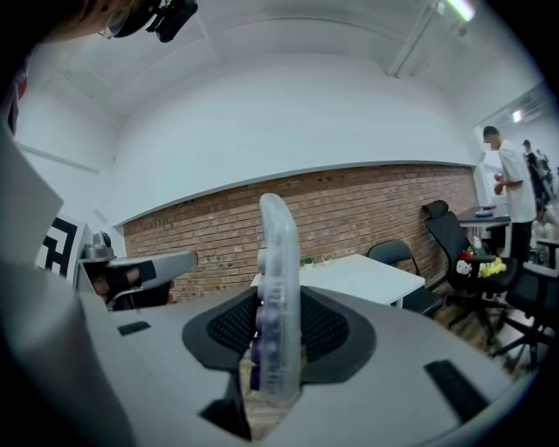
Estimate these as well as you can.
Q: Of the calculator near (278, 305) and the point at (198, 224), which one is farther from the camera? Answer in a sentence.
A: From the camera's viewpoint, the farther of the point at (198, 224) and the calculator near (278, 305) is the point at (198, 224).
Q: Of the point at (279, 275) and the point at (238, 262), which one is farther from the camera? Answer in a sentence.
A: From the camera's viewpoint, the farther of the point at (238, 262) and the point at (279, 275) is the point at (238, 262).
Q: Of the point at (263, 179) and the point at (268, 311), which one is farther from the camera? Answer in a sentence.
A: From the camera's viewpoint, the farther of the point at (268, 311) and the point at (263, 179) is the point at (263, 179).
Q: Of the point at (266, 308) and the point at (306, 276), which one is farther from the camera? Answer in a sentence.
A: From the camera's viewpoint, the farther of the point at (306, 276) and the point at (266, 308) is the point at (306, 276).
